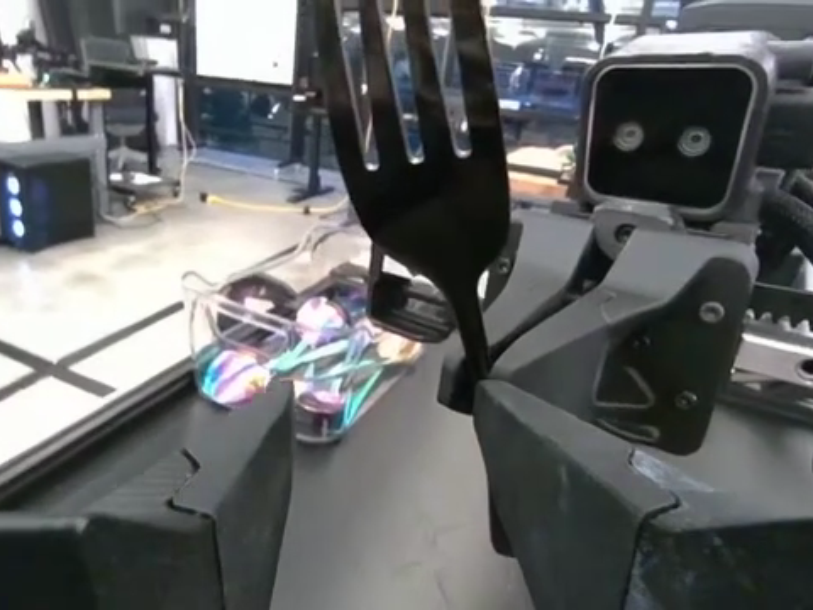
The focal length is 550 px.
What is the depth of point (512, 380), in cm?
11.2
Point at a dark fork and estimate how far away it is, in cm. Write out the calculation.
Location: (432, 200)
Edge pixels: (349, 196), (505, 174)
Span in pixels = sqrt((505 - 349)^2 + (196 - 174)^2) = 158 px
Real span ≈ 3.0 cm
Depth = focal length * real span / span in pixels = 550 * 3.0 / 158 = 10.4 cm
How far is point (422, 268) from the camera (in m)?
0.112
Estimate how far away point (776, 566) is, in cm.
4.3
